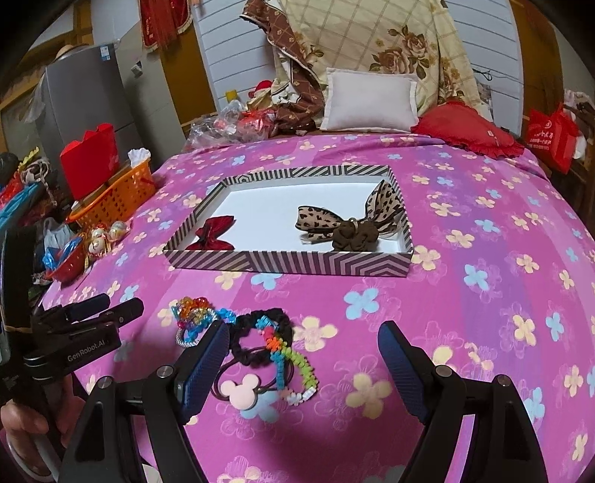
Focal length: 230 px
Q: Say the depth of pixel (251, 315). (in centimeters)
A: 21.8 centimeters
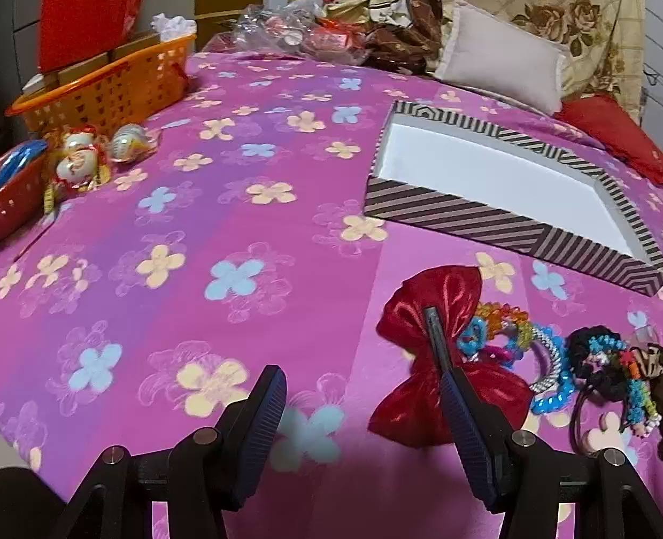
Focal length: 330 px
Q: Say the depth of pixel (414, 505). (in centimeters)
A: 12.1 centimeters
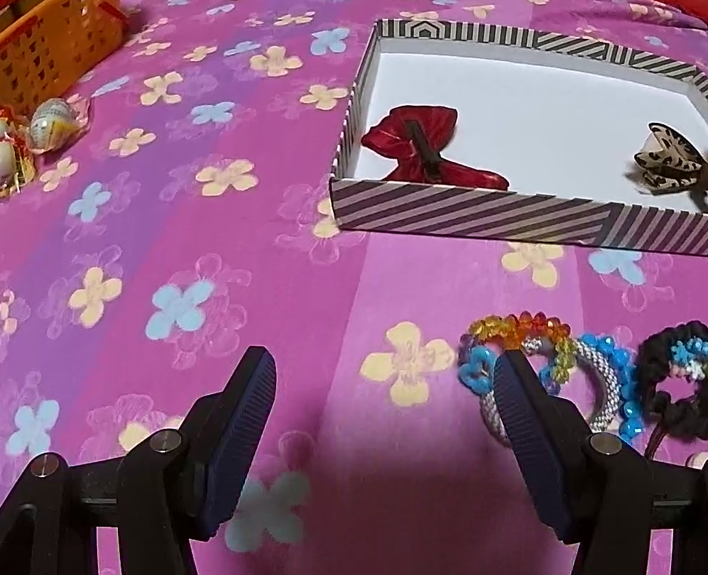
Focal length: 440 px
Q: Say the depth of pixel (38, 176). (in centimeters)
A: 30.2 centimeters
